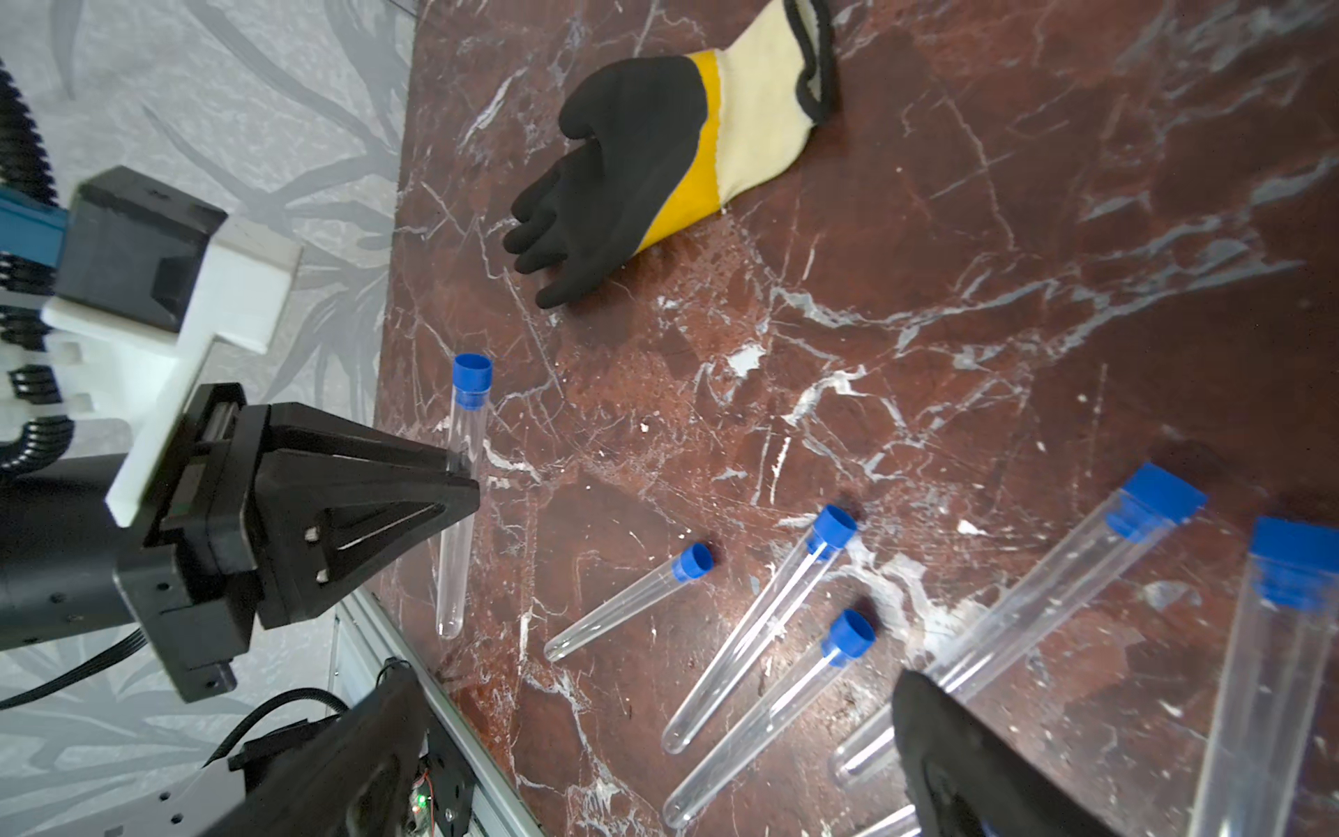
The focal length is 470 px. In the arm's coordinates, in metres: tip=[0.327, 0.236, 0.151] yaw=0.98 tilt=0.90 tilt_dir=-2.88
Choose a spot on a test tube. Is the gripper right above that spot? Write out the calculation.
Test tube: at (820, 545)
Spot straight below the gripper: (889, 575)
Error right in the picture ≈ -0.023 m
Error up in the picture ≈ 0.011 m
Picture right, in the arm's axes = (cos(yaw), sin(yaw)) = (cos(0.98), sin(0.98)) = (0.557, 0.830)
Picture up, in the arm's axes = (-sin(yaw), cos(yaw)) = (-0.830, 0.557)
Move = error right * picture right + error up * picture up = -0.023 * (0.557, 0.830) + 0.011 * (-0.830, 0.557) = (-0.022, -0.013) m
Target = tip + move = (0.327, 0.236) + (-0.022, -0.013) = (0.305, 0.223) m
Distance to move = sqrt((-0.022)^2 + (-0.013)^2) = 0.026 m
Lined up (within 0.02 m)? 0.026 >= 0.02, so no
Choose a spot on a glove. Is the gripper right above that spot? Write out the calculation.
Glove: at (694, 126)
Spot straight below the gripper: (889, 575)
Error right in the picture ≈ -0.083 m
Error up in the picture ≈ 0.209 m
Picture right, in the arm's axes = (cos(yaw), sin(yaw)) = (cos(0.98), sin(0.98)) = (0.557, 0.830)
Picture up, in the arm's axes = (-sin(yaw), cos(yaw)) = (-0.830, 0.557)
Move = error right * picture right + error up * picture up = -0.083 * (0.557, 0.830) + 0.209 * (-0.830, 0.557) = (-0.220, 0.048) m
Target = tip + move = (0.327, 0.236) + (-0.220, 0.048) = (0.107, 0.284) m
Distance to move = sqrt((-0.220)^2 + 0.048^2) = 0.225 m
Lined up (within 0.02 m)? 0.225 >= 0.02, so no
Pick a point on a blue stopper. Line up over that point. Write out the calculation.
Blue stopper: at (694, 562)
Spot straight below the gripper: (889, 575)
Error right in the picture ≈ -0.090 m
Error up in the picture ≈ -0.005 m (measured in the arm's xy plane; from this camera angle, the point appears above the landing spot)
Picture right, in the arm's axes = (cos(yaw), sin(yaw)) = (cos(0.98), sin(0.98)) = (0.557, 0.830)
Picture up, in the arm's axes = (-sin(yaw), cos(yaw)) = (-0.830, 0.557)
Move = error right * picture right + error up * picture up = -0.090 * (0.557, 0.830) + (-0.005) * (-0.830, 0.557) = (-0.046, -0.077) m
Target = tip + move = (0.327, 0.236) + (-0.046, -0.077) = (0.281, 0.159) m
Distance to move = sqrt((-0.046)^2 + (-0.077)^2) = 0.090 m
Lined up before moving (within 0.02 m)? 0.090 >= 0.02, so no
